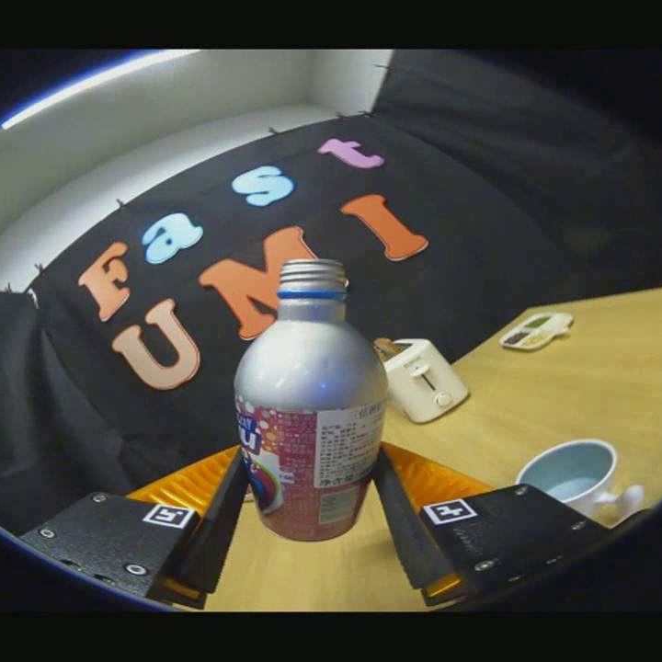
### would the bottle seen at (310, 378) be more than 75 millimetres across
No

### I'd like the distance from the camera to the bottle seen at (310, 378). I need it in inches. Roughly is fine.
The camera is 4 inches from the bottle seen at (310, 378).

